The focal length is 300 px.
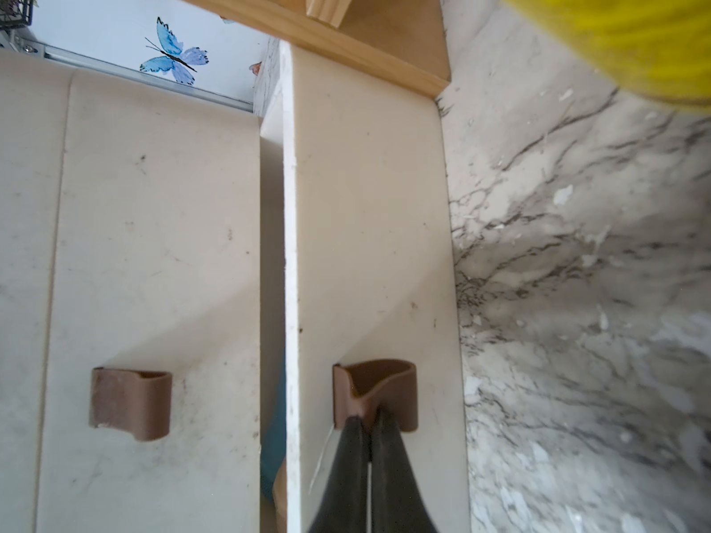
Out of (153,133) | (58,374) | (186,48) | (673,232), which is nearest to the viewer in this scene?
(673,232)

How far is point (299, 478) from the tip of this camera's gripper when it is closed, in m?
0.025

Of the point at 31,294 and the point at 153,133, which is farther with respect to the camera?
the point at 153,133

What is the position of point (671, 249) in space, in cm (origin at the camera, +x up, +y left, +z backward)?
(0.4, -8.2, -7.6)

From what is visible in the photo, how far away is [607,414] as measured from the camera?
87 mm

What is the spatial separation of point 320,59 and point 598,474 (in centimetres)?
16.6

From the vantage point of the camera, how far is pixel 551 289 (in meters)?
0.102

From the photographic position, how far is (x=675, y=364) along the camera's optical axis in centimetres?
7.5

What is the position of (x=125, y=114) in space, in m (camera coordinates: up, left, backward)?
(0.066, 0.107, -0.140)

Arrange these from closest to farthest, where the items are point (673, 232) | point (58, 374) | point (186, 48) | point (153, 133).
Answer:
point (673, 232) < point (58, 374) < point (153, 133) < point (186, 48)

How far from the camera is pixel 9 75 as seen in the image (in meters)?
0.121

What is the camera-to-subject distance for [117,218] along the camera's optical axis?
0.438 feet

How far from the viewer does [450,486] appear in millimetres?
125

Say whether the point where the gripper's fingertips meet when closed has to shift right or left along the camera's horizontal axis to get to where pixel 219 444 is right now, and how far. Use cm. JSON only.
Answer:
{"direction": "left", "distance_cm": 6.4}

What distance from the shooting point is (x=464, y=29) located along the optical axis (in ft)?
0.449

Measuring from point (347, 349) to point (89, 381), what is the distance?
102 millimetres

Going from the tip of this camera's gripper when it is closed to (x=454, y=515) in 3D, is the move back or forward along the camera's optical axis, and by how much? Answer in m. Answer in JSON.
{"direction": "forward", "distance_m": 0.030}

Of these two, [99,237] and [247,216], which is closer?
[99,237]

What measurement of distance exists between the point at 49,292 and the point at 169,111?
9.1 centimetres

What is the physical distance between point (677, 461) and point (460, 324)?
7.4cm

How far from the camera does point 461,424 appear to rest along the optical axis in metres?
0.130

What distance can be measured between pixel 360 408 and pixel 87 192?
0.463ft

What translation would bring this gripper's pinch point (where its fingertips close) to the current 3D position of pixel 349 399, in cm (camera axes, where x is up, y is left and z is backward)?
(1.1, 0.4, 0.2)

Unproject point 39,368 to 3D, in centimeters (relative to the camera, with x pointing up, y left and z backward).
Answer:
(-3.5, 11.7, -11.3)

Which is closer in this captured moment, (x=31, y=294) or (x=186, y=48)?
(x=31, y=294)

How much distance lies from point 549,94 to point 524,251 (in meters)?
0.052

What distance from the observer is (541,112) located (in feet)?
0.345
